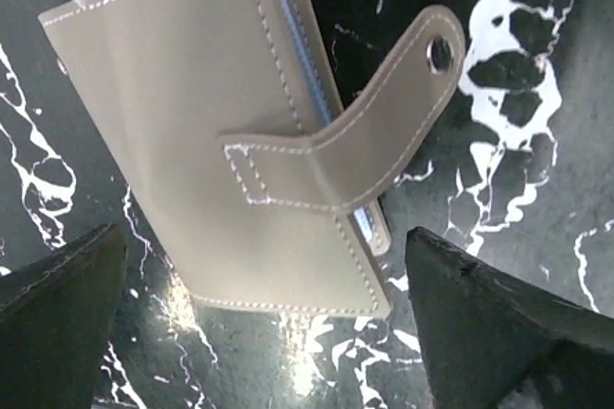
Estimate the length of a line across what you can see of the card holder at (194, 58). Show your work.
Actual size: about 10.5 cm
Edges: (140, 204), (460, 29)
Apparent size = sqrt((460 - 140)^2 + (204 - 29)^2) = 365 px
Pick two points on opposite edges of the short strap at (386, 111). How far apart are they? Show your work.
Actual size: about 6.3 cm
Edges: (248, 199), (462, 64)
Apparent size = sqrt((462 - 248)^2 + (199 - 64)^2) = 253 px
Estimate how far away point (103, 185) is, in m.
0.195
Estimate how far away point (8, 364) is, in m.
0.084
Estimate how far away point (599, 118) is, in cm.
13.7
